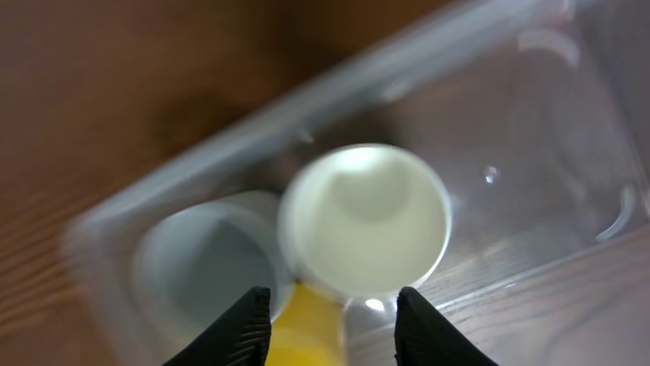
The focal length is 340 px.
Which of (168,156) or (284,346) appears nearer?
(284,346)

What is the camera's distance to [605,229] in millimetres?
233

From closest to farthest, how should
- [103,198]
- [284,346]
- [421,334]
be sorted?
[421,334] → [284,346] → [103,198]

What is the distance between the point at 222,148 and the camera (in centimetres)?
26.0

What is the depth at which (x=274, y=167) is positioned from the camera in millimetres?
257

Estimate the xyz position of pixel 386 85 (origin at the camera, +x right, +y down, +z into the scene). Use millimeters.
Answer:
(42, -67, 236)

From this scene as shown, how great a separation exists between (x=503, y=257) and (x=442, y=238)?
11.5 cm

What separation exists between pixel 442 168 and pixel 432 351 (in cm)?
19.3

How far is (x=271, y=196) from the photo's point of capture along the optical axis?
0.854ft

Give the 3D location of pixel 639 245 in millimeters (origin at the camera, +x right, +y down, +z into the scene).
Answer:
(218, 43, 233)

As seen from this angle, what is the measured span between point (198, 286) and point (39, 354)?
257mm

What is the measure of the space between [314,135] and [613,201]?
0.210 meters

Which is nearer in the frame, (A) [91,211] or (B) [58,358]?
(A) [91,211]

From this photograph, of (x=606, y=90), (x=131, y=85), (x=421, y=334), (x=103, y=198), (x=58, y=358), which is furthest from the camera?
(x=58, y=358)

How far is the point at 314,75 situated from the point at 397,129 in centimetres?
7.0

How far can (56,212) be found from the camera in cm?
29.0

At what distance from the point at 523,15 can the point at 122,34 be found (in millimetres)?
281

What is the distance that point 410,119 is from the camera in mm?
237

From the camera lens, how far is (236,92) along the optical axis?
0.824 ft

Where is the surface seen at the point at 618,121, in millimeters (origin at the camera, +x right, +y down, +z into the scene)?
(193, -40, 221)

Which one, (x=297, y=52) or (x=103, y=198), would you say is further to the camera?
(x=103, y=198)

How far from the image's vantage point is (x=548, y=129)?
227 mm

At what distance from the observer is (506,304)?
0.822 feet
